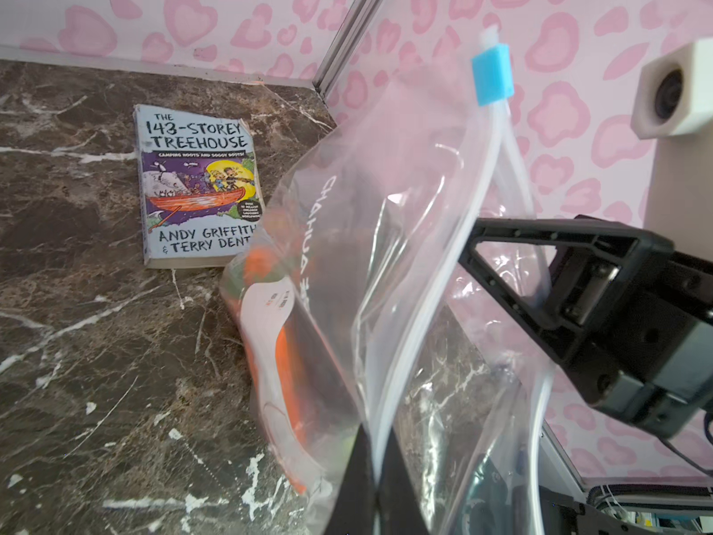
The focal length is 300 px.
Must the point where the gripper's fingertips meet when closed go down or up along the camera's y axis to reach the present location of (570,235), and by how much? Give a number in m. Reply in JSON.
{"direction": "up", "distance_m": 0.064}

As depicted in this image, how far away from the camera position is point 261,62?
568mm

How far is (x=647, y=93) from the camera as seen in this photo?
129mm

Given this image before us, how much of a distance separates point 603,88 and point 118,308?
2.176 feet

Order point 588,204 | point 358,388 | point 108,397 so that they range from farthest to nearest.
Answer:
point 588,204 > point 108,397 > point 358,388

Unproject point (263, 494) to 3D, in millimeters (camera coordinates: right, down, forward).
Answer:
(-91, 211, 303)

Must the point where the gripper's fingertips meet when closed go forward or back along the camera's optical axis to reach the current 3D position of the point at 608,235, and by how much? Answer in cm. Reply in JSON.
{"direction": "forward", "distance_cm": 2.8}

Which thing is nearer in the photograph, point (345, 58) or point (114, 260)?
point (114, 260)

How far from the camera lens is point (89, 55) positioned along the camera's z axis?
0.404 metres

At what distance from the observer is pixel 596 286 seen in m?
0.128

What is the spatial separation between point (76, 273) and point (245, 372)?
0.178 metres

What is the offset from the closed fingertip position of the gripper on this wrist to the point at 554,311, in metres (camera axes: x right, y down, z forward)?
(0.092, -0.030, 0.046)

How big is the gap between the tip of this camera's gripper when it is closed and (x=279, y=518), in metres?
0.289

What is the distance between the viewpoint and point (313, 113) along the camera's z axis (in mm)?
606

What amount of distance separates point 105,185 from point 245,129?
0.585ft

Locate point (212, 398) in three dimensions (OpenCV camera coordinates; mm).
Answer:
(-145, 124, 314)

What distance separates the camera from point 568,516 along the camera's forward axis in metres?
0.322

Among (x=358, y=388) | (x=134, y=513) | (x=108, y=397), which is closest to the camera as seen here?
(x=358, y=388)

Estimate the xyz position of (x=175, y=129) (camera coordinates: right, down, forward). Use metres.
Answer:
(-0.225, -0.161, 0.389)

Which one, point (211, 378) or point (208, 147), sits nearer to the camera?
point (211, 378)

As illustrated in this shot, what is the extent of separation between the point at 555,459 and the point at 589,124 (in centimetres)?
60.2

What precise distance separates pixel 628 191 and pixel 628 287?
450 millimetres

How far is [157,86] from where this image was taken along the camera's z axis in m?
0.427

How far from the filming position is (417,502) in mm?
63

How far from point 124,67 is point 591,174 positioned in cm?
69.8

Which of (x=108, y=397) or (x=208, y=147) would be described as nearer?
(x=108, y=397)

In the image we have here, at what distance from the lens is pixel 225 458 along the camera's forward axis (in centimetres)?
29.8
